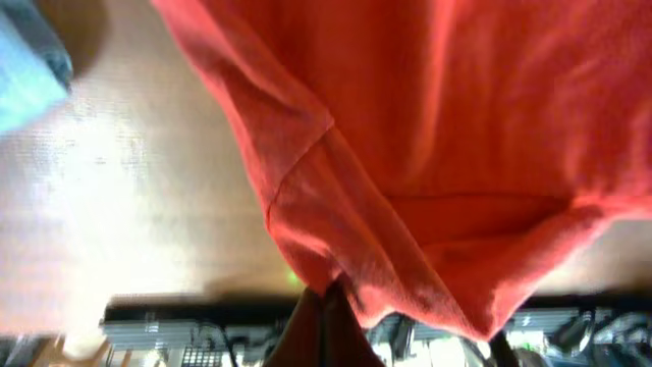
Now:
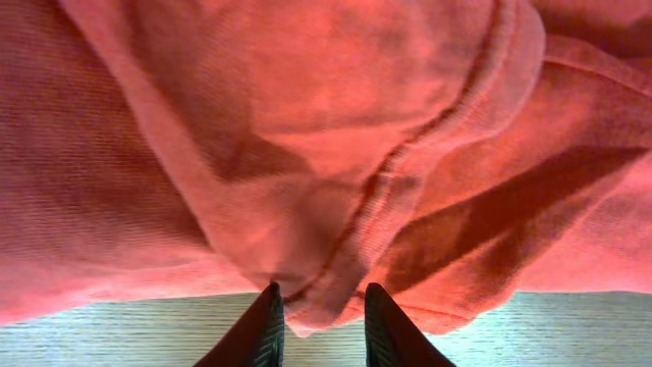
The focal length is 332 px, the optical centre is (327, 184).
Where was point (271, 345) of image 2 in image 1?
on the gripper
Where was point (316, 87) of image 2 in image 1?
out of view
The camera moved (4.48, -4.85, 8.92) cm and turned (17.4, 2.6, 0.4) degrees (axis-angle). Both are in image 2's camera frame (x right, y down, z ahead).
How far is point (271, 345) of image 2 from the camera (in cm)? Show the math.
Match in image 1: it moves with the camera, so can't triangulate
Depth ≈ 7.7 cm
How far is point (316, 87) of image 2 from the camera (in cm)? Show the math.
Match in image 1: out of view, so can't triangulate
Depth ≈ 7.1 cm
